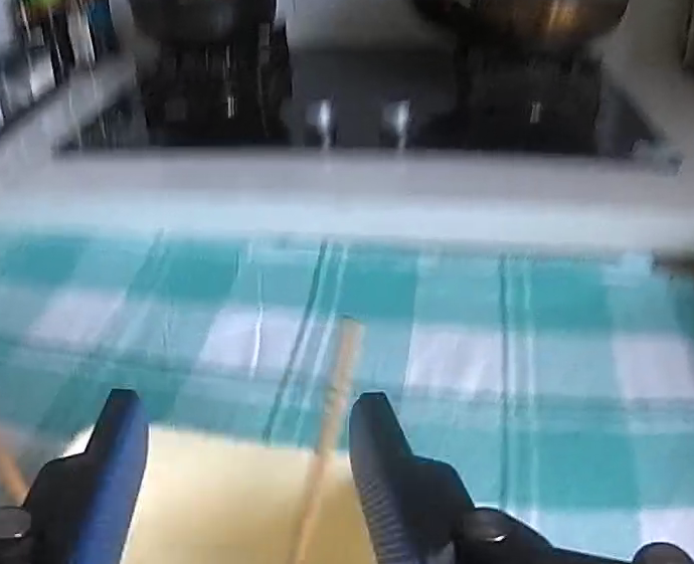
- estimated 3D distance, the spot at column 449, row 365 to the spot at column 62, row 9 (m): 0.89
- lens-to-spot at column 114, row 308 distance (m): 0.55
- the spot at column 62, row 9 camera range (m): 0.92
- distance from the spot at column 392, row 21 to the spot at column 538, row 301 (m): 0.67
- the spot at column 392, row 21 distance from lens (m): 1.01
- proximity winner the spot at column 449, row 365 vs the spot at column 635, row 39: spot at column 449, row 365
